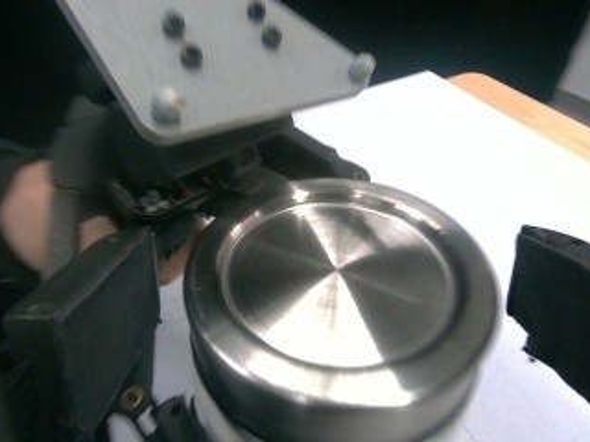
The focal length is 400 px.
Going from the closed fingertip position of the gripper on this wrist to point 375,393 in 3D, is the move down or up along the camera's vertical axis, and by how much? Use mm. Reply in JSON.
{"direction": "down", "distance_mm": 27}

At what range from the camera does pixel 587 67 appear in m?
1.499

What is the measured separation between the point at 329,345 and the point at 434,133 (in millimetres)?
442

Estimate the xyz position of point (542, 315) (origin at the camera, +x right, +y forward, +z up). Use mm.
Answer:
(51, 82, -20)

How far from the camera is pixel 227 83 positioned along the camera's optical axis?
0.083 metres

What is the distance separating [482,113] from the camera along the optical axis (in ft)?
1.654

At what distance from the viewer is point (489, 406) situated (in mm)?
254

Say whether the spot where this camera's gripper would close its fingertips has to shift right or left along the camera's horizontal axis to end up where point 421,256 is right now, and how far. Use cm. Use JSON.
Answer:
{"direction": "right", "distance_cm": 2.4}

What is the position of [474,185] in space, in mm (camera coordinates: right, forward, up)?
(184, 407, 37)

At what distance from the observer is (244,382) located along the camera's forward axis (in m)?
0.080

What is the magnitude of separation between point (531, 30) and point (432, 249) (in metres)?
1.532

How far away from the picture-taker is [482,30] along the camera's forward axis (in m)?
1.239

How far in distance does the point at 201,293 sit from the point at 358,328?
3.7 cm

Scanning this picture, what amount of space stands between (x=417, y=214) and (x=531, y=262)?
3.5cm

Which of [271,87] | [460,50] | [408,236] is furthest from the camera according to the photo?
[460,50]

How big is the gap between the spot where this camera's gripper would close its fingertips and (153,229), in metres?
0.054

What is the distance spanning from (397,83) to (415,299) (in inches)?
20.85

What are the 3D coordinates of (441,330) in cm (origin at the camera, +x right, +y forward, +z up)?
(3.3, 8.9, -2.5)

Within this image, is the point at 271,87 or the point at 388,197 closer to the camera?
the point at 271,87

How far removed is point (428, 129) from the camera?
48.1 centimetres

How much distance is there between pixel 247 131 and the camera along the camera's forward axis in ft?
0.335

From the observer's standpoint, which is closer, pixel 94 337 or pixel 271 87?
pixel 94 337

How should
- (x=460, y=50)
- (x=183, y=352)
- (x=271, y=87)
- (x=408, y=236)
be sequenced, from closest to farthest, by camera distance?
1. (x=271, y=87)
2. (x=408, y=236)
3. (x=183, y=352)
4. (x=460, y=50)

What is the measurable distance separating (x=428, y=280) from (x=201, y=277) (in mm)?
55

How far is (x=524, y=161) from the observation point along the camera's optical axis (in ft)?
1.419

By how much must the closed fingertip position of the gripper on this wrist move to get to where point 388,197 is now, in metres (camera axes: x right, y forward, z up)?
(0.018, 0.006, 0.013)

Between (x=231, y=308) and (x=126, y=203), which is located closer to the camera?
(x=231, y=308)
